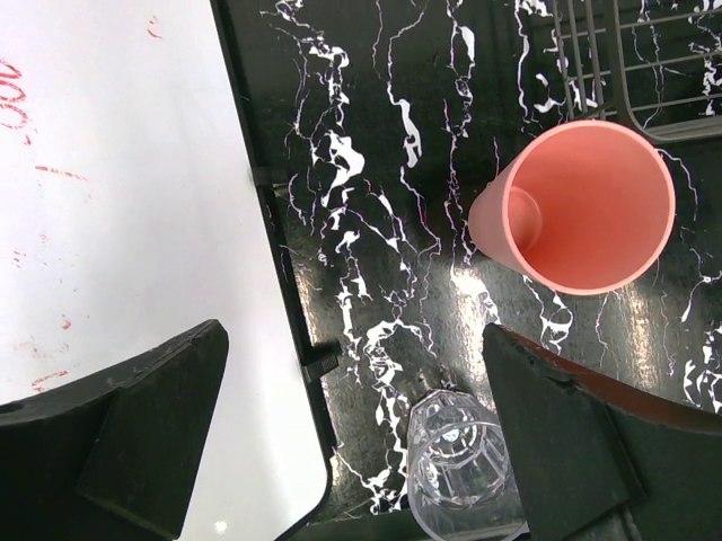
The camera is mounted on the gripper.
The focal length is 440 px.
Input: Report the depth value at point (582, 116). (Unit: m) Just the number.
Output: 0.323
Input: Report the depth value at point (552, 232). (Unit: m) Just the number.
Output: 0.324
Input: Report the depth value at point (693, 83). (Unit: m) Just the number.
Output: 0.340
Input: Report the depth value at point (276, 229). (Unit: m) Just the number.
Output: 0.346
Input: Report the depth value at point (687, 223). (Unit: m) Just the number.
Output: 0.347
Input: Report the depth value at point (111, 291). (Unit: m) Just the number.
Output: 0.237
